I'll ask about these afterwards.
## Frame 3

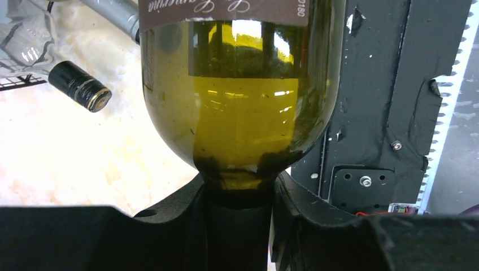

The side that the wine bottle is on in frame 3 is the left.
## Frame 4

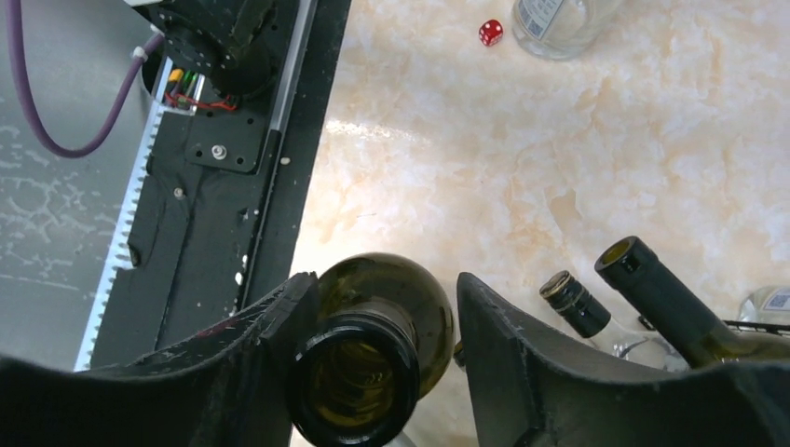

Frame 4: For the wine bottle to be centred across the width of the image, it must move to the left.
